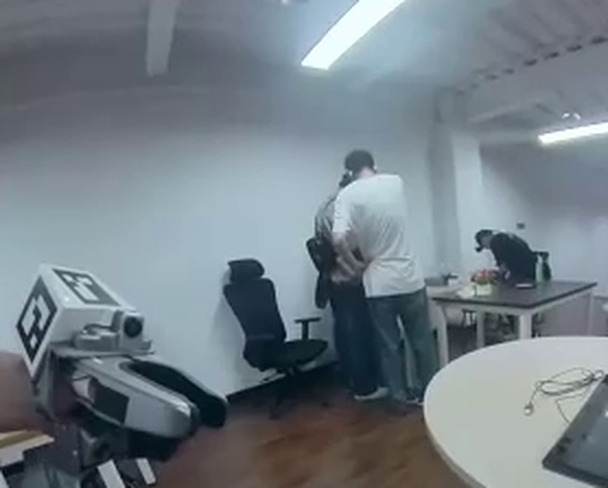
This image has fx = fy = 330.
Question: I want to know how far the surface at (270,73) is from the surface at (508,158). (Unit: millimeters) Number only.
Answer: 3550

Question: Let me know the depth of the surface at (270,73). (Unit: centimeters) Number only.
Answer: 301.0

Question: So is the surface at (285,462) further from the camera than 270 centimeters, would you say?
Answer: no

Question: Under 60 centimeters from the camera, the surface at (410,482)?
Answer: no

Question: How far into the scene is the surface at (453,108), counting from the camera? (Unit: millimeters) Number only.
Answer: 3683

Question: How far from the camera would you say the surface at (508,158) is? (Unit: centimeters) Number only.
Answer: 443.2

